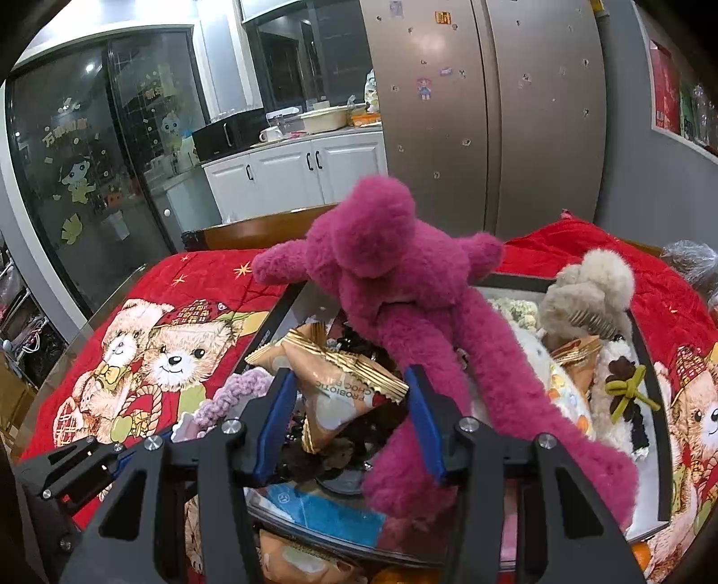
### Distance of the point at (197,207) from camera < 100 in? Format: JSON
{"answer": true}

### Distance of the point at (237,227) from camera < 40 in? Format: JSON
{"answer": true}

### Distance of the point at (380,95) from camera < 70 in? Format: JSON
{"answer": true}

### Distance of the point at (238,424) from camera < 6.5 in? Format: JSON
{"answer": true}

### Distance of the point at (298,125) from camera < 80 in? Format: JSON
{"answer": true}

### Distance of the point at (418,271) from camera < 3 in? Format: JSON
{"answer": false}

